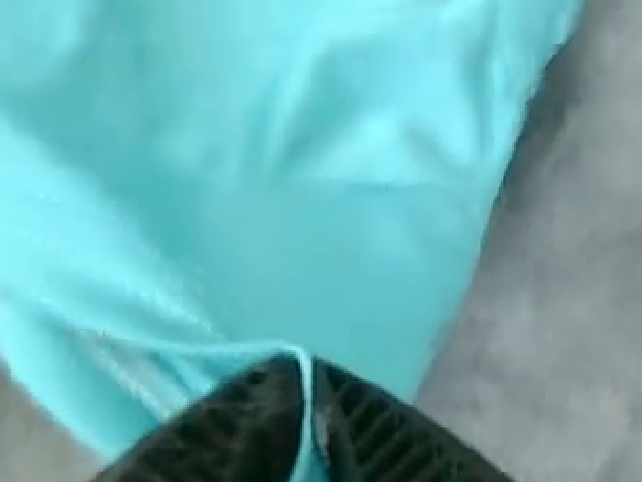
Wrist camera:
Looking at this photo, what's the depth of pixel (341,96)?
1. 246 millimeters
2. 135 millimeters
1
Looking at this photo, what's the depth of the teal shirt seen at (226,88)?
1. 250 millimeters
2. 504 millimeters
1
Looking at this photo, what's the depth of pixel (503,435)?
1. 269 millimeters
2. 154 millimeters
1
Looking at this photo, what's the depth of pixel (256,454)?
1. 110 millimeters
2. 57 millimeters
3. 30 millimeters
1
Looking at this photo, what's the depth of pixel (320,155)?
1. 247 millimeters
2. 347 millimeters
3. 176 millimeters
1
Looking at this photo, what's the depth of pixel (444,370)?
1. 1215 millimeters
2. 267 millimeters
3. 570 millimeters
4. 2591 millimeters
2
